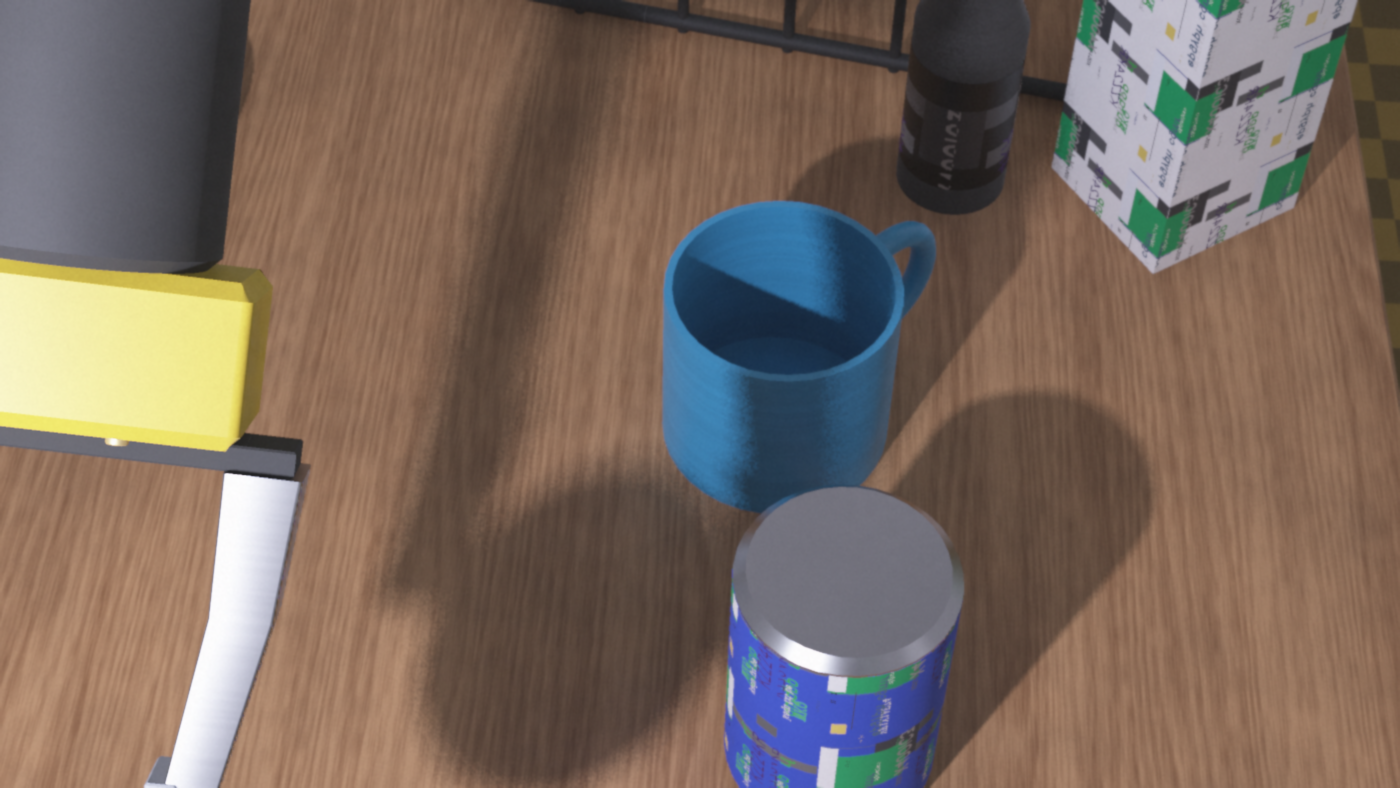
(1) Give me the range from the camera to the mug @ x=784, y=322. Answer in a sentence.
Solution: It's roughly 37.6 in from the lens.
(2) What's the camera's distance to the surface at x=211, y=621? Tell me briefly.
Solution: Around 20.9 in.
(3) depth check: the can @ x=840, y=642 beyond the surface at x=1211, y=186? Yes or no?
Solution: no
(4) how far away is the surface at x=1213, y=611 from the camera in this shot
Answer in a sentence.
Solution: That's 35.0 in.
